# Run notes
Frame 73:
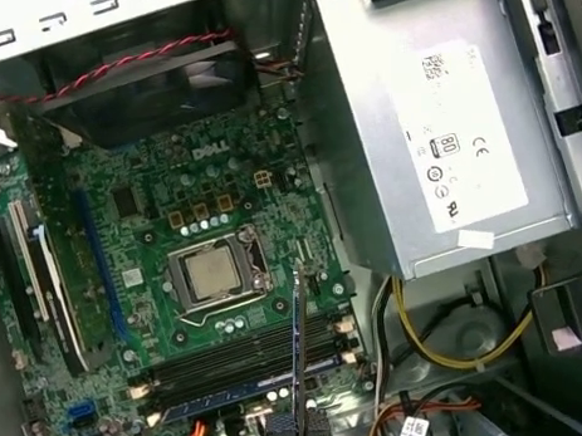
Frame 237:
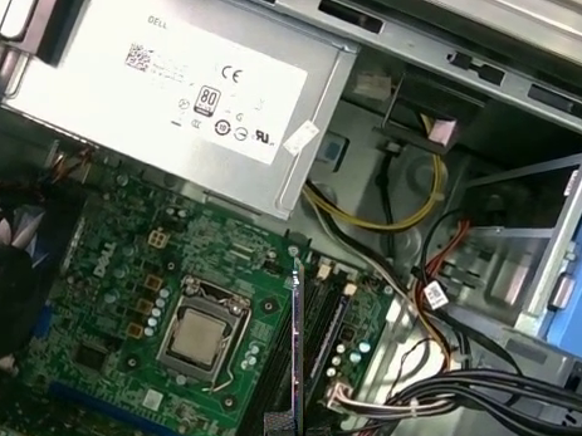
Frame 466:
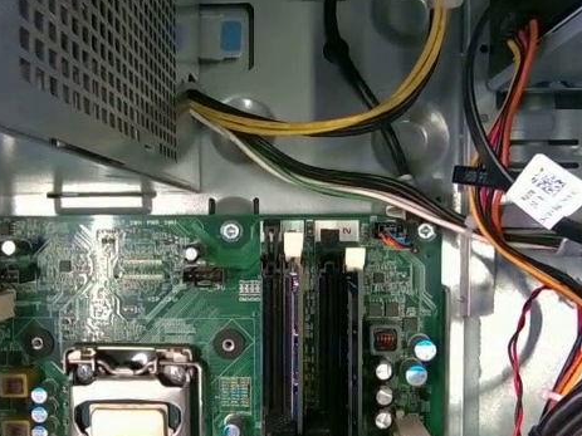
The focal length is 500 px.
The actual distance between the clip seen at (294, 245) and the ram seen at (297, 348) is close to 1.4 in.
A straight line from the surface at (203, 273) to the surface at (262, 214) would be 1.2 in long.
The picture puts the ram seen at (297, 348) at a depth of 6.6 in.
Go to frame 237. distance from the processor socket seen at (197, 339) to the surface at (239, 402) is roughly 2.1 in
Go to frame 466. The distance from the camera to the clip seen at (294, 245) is 6.8 in.
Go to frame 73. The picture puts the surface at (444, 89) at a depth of 8.7 in.
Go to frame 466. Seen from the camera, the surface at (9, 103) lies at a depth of 2.5 in.
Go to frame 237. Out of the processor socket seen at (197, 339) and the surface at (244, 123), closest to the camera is the surface at (244, 123).
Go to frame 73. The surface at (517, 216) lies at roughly 8.7 in from the camera.
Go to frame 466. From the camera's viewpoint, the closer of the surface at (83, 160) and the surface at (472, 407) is the surface at (83, 160).
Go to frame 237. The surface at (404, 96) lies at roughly 8.6 in from the camera.
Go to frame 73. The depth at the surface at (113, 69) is 8.3 in.
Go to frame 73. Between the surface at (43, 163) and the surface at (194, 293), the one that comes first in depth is the surface at (43, 163).
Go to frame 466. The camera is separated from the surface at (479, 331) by 7.7 in.
